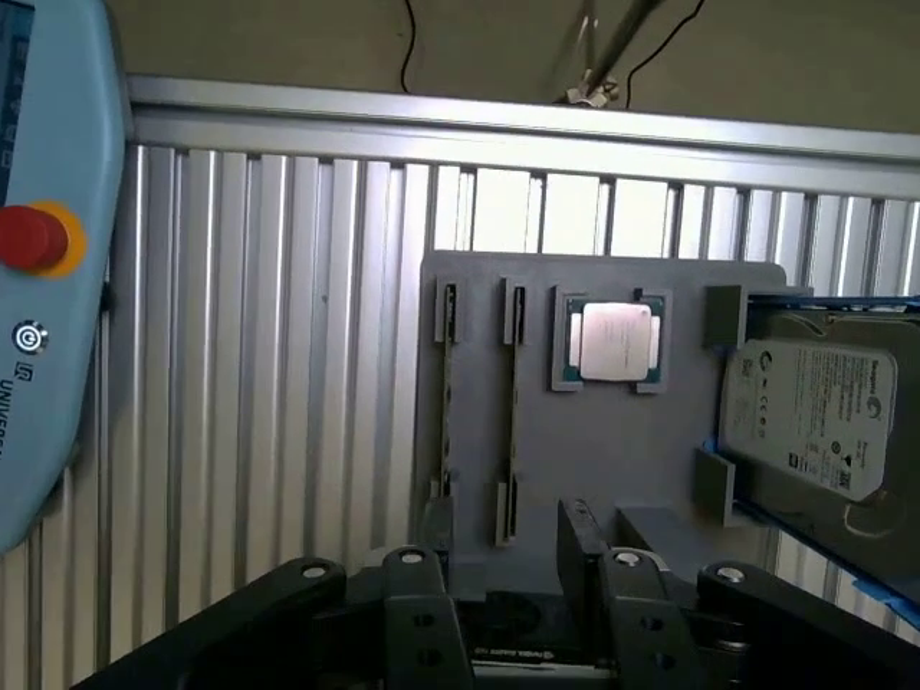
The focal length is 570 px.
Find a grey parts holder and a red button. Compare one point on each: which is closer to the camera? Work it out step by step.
Grey parts holder: pixel (605, 444), depth ≈ 32.4 cm
Red button: pixel (33, 236), depth ≈ 25.5 cm
Depths: 25.5 < 32.4
Closer to the camera: red button
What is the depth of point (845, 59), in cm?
117.6
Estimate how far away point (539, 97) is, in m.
1.123
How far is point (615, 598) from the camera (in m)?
0.090
